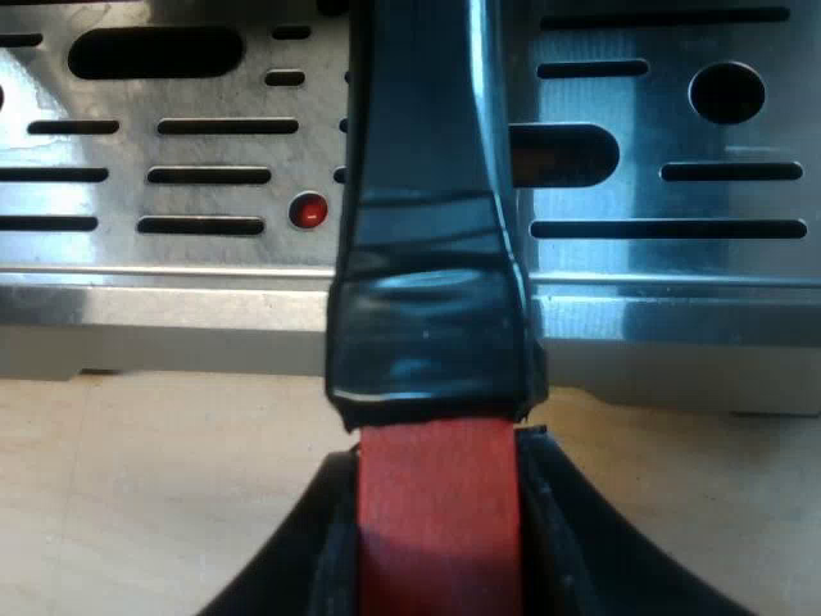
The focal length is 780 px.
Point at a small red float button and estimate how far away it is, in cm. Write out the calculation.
Position in the image: (308, 211)
Opposite edges: (289, 211), (327, 211)
Size in pixels = 327 - 289 = 38 px
Physical size ≈ 1.1 cm
Distance from the camera = focal length * physical size / size in pixels = 780 * 1.1 / 38 = 22.6 cm
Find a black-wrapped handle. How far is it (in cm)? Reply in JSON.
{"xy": [430, 231], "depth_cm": 11.1}
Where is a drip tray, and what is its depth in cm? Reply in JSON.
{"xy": [193, 154], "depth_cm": 22.7}
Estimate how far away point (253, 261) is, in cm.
21.4
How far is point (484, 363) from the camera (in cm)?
9.9
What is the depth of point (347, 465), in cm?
10.1
